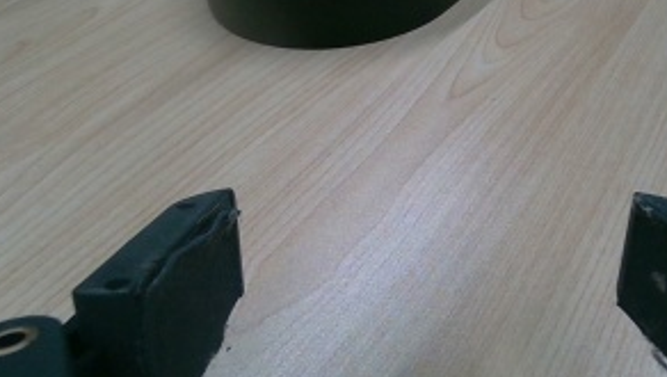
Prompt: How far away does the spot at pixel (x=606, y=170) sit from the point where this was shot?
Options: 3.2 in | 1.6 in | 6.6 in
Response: 6.6 in

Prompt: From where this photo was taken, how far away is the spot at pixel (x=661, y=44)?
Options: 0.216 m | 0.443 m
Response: 0.216 m

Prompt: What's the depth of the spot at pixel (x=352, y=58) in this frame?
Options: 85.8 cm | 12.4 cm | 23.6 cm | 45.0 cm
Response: 23.6 cm

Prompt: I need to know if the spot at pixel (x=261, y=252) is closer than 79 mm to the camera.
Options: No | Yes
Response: No

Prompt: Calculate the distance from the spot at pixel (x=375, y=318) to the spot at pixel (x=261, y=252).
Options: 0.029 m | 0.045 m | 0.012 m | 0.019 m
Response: 0.045 m

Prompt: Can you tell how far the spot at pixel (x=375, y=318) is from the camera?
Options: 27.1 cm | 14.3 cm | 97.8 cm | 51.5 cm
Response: 14.3 cm

